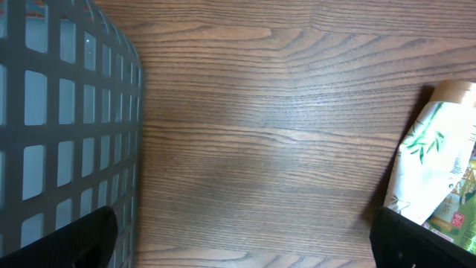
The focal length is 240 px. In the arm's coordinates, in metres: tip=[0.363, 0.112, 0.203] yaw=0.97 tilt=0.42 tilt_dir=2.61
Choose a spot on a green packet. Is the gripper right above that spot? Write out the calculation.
Green packet: pixel (451, 220)
Going straight down, the gripper lands at: (243, 156)
Error right in the picture ≈ 0.235 m
Error up in the picture ≈ -0.066 m
Picture right, in the arm's axes = (cos(yaw), sin(yaw)) = (cos(0.97), sin(0.97)) = (0.565, 0.825)
Picture up, in the arm's axes = (-sin(yaw), cos(yaw)) = (-0.825, 0.565)
Move = error right * picture right + error up * picture up = 0.235 * (0.565, 0.825) + (-0.066) * (-0.825, 0.565) = (0.187, 0.157) m
Goal = tip + move = (0.363, 0.112) + (0.187, 0.157) = (0.550, 0.269) m
Length of the move = sqrt(0.187^2 + 0.157^2) = 0.244 m
Lined up (within 0.02 m)? 0.244 >= 0.02, so no
